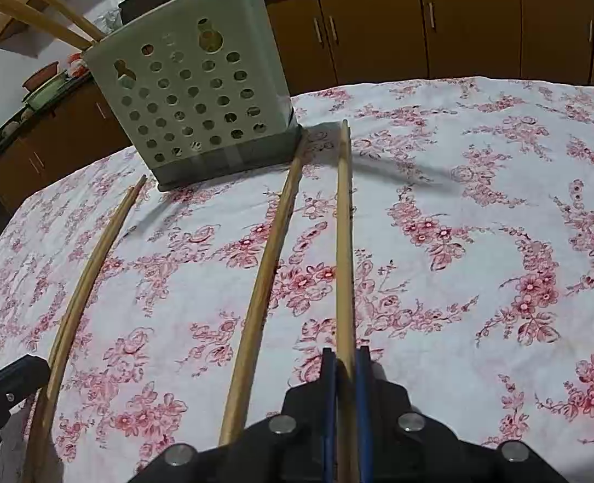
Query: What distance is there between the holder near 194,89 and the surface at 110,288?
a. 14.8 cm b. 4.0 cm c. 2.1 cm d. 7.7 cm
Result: a
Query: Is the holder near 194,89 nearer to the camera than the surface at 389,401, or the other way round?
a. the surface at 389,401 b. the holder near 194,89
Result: a
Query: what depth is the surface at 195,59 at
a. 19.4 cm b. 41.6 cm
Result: a
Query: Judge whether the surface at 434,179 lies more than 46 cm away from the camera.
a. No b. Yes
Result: a
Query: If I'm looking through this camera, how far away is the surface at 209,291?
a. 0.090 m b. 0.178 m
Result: b
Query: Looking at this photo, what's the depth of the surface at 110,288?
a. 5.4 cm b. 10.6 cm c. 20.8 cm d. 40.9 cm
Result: c
